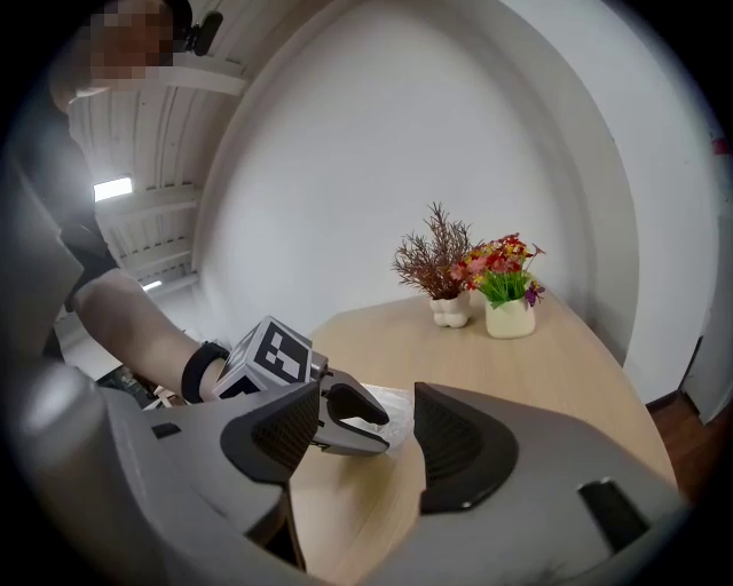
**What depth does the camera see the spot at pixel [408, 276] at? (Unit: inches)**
The spot at pixel [408, 276] sits 17.9 inches from the camera.

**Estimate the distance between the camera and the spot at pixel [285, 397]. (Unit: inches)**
The spot at pixel [285, 397] sits 2.7 inches from the camera.

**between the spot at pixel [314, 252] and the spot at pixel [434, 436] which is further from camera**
Of the spot at pixel [314, 252] and the spot at pixel [434, 436], the one farther from the camera is the spot at pixel [314, 252].

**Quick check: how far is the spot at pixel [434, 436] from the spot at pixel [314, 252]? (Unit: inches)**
In the real scene, the spot at pixel [434, 436] and the spot at pixel [314, 252] are separated by 43.7 inches, point to point.

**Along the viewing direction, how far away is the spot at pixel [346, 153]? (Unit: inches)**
The camera sees the spot at pixel [346, 153] at a depth of 28.9 inches.

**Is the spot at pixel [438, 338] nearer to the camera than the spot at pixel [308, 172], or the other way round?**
Looking at the spot at pixel [308, 172] and the spot at pixel [438, 338], what sits nearer the lens is the spot at pixel [438, 338].

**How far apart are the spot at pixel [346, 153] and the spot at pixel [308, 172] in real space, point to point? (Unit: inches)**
The segment joining the spot at pixel [346, 153] and the spot at pixel [308, 172] has a length of 10.9 inches.

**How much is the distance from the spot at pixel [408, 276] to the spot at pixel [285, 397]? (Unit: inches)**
Measured in 3D, the distance from the spot at pixel [408, 276] to the spot at pixel [285, 397] is 16.7 inches.

